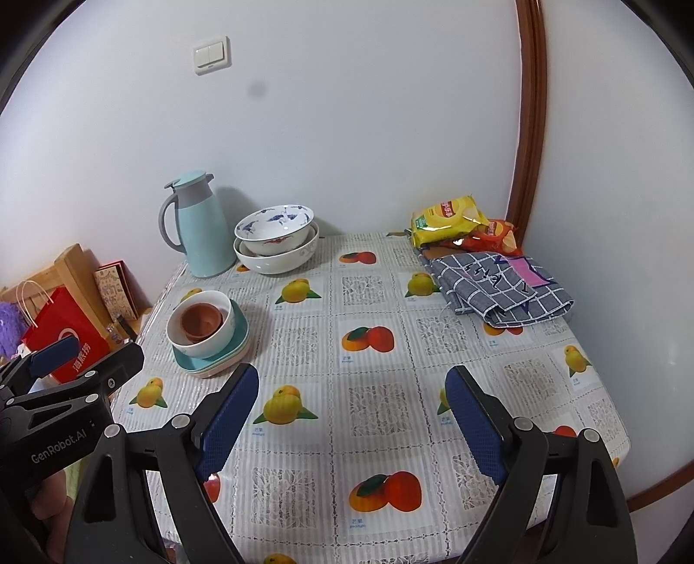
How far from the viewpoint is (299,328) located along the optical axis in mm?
447

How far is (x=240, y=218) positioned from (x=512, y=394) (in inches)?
28.03

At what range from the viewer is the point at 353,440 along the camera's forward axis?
0.986 feet

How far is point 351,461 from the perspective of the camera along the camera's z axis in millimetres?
278

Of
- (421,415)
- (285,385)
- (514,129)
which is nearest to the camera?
(421,415)

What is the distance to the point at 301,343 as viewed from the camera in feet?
1.38

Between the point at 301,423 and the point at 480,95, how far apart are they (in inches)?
31.72

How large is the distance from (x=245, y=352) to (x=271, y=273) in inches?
7.88

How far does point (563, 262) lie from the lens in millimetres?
532

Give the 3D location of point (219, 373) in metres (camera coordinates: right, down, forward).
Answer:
(-0.213, 0.123, 0.378)

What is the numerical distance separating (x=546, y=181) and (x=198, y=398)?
3.025 feet

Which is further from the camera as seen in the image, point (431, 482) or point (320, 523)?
point (431, 482)

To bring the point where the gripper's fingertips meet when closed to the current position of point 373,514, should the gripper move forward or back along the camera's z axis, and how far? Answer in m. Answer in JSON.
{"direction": "forward", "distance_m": 0.096}

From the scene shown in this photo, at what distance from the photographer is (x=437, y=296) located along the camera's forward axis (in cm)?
50.0

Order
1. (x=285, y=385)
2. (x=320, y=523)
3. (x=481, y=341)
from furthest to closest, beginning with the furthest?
1. (x=481, y=341)
2. (x=285, y=385)
3. (x=320, y=523)

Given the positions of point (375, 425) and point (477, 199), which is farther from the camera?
point (477, 199)

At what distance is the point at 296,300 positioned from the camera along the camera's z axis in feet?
1.64

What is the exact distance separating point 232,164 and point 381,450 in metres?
0.66

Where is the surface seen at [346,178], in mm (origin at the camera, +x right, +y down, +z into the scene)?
(-14, -290, 616)

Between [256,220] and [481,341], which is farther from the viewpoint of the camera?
[256,220]

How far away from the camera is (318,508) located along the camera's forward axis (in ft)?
0.77

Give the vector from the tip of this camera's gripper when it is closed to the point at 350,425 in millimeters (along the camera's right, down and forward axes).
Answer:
(-3, 130, 187)

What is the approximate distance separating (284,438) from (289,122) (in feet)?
2.04

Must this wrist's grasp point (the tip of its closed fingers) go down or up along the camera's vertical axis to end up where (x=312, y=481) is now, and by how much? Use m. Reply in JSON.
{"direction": "down", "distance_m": 0.183}

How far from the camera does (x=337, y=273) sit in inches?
21.67

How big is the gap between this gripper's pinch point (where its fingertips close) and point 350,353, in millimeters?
282

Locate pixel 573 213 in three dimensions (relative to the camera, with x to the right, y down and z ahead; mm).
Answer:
(541, -203, 465)
